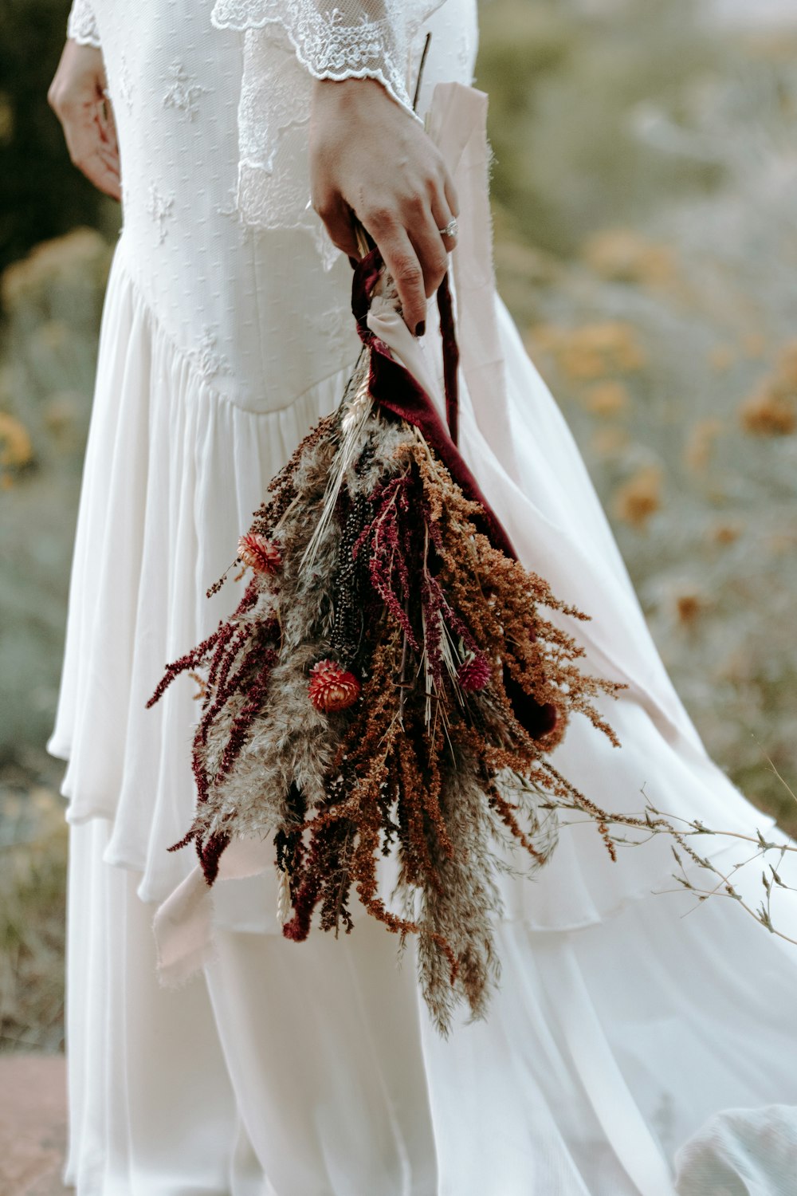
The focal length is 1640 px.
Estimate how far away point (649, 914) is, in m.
1.364
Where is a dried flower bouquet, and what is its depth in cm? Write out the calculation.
Position in the image: (389, 682)
Edge pixels: (365, 263), (442, 1028)
Span in the image = √((442 − 365)² + (1028 − 263)²) = 769 px
True span ≈ 51.0 cm
Distance = focal length × true span ÷ span in the image = 1640 × 51.0 ÷ 769 = 108.8 cm
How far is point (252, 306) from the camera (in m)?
1.284
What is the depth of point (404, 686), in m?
1.076
